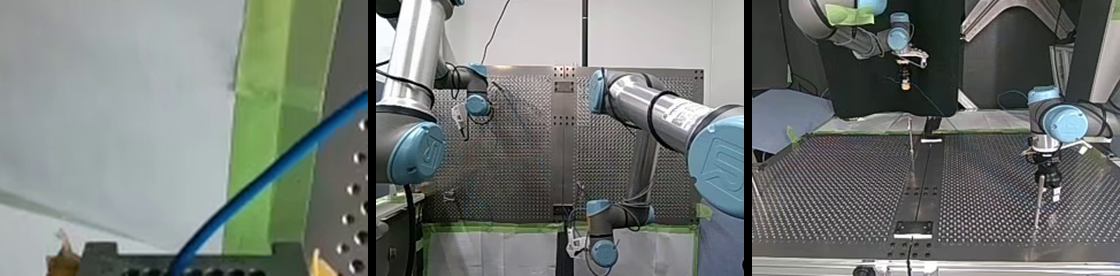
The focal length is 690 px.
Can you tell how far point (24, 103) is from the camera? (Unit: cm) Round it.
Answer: It's about 45 cm away.
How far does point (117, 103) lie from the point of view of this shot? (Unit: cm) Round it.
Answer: Depth: 43 cm.
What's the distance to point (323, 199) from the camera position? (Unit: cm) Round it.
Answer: About 40 cm from the camera.
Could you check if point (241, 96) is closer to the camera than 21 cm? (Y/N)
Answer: N
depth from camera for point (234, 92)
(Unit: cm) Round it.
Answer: Somewhere near 40 cm.
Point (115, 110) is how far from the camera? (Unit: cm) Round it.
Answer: Looks like 43 cm.
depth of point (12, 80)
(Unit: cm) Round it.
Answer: It's roughly 45 cm from the lens.
